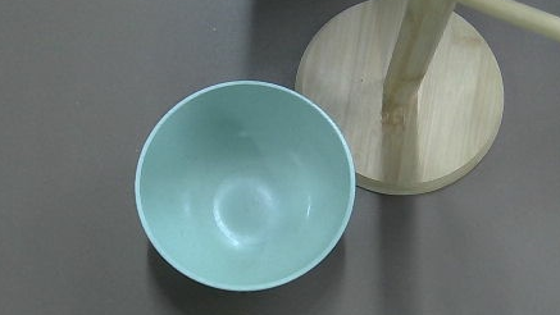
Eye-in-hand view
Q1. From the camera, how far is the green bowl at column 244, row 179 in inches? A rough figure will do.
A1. 16 inches

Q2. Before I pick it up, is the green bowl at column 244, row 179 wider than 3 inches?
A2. yep

